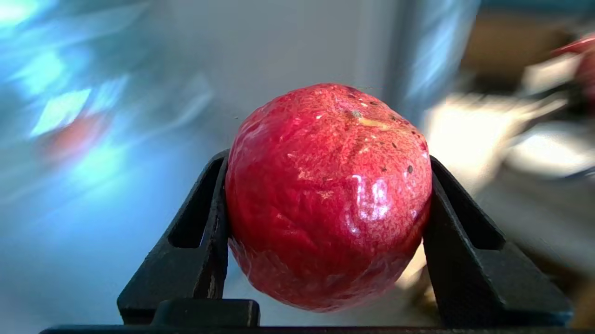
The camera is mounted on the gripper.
Q: More than 600 mm between the camera and pixel (497, 204)?
A: Yes B: No
A: B
Q: Could you estimate how far pixel (496, 160) is from the camera?
A: 506 mm B: 234 mm C: 108 mm D: 50 mm
A: A
Q: Distance of pixel (541, 178) from the lens?
A: 265 mm B: 152 mm C: 461 mm D: 800 mm
A: C
Q: What's the distance from my viewpoint to pixel (522, 94)?
A: 1160 mm B: 656 mm
A: B
Q: If I drew a straight line from pixel (496, 160) to pixel (497, 204), how long would it be?
A: 35 mm B: 116 mm C: 64 mm
A: B
